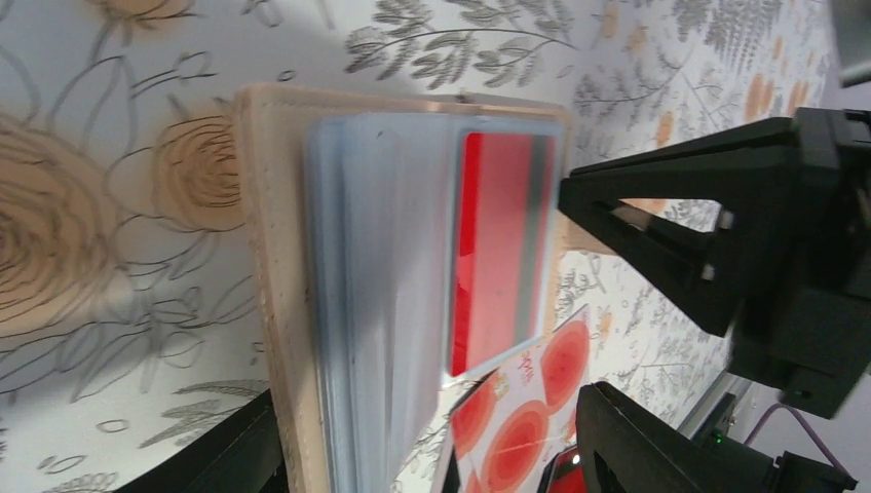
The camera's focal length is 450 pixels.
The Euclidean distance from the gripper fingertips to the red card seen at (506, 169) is 0.09 metres.
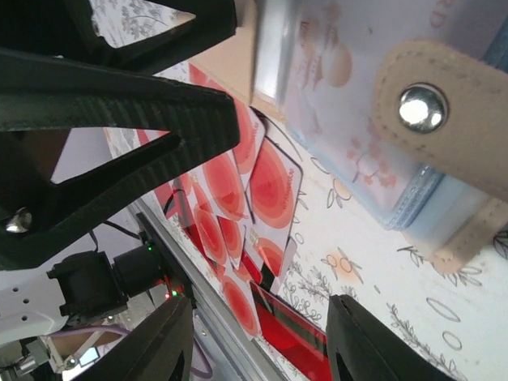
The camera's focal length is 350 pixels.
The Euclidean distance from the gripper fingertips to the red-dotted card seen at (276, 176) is 0.09 metres.
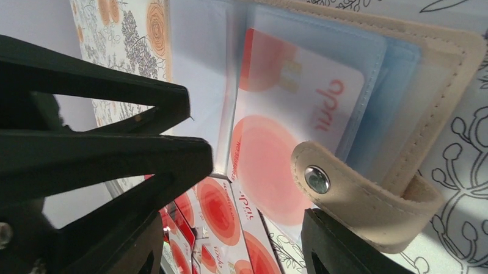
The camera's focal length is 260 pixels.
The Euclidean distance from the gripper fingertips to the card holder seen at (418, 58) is 0.08 metres.
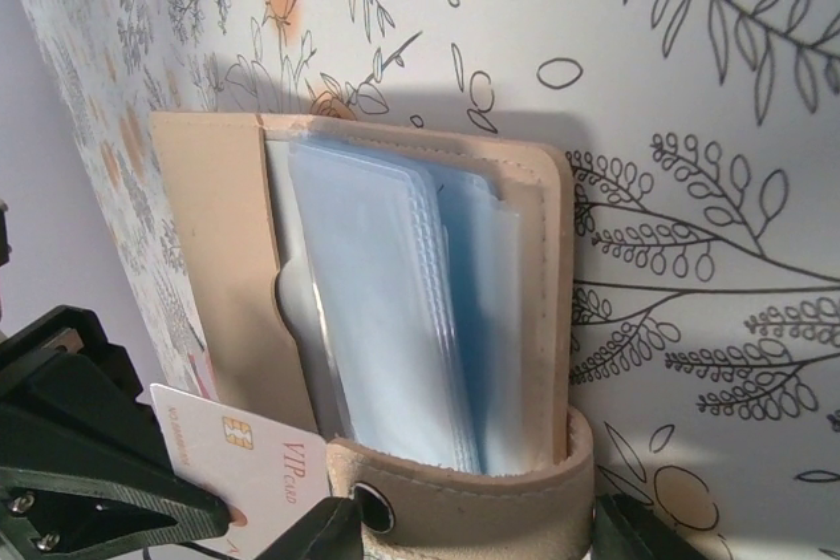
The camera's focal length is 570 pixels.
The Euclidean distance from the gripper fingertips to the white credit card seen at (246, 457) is 0.10 metres.
